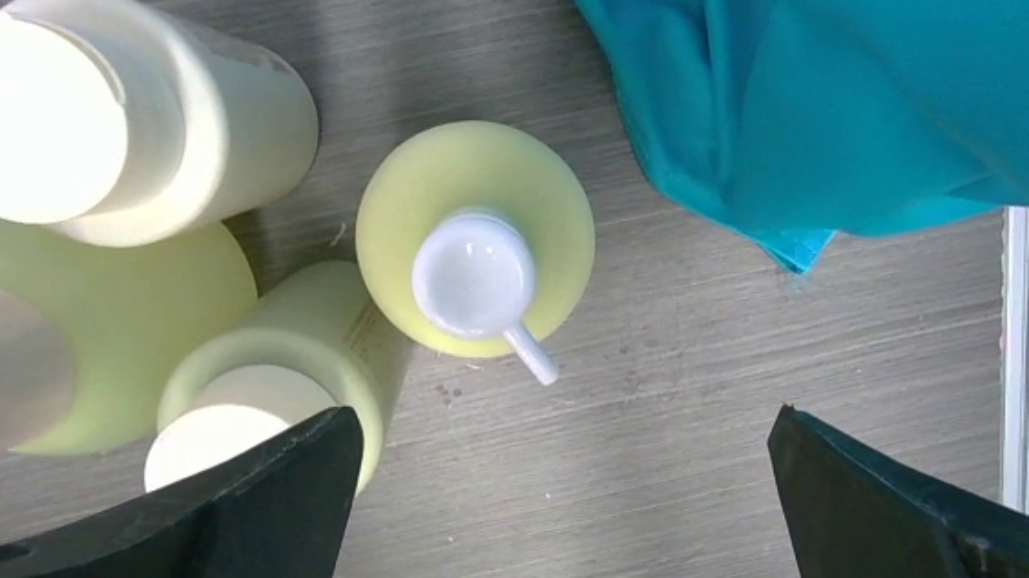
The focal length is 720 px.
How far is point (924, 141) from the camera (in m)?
0.173
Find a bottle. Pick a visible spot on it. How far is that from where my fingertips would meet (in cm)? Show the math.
Where the fingertips would meet: pixel (563, 424), depth ≈ 14.9 cm
Bottle: pixel (152, 124), depth ≈ 17.9 cm
Forward = object depth − fingertip depth = 17.9 − 14.9 = 3.0 cm
Right of the fingertips ≈ -10.4 cm
Down from the fingertips ≈ -7.2 cm
Straight-line distance = √(forward² + right² + down²) = √(3.0² + (-10.4)² + (-7.2)²) = 13.0 cm
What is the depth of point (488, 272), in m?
0.174
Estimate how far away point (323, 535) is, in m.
0.130
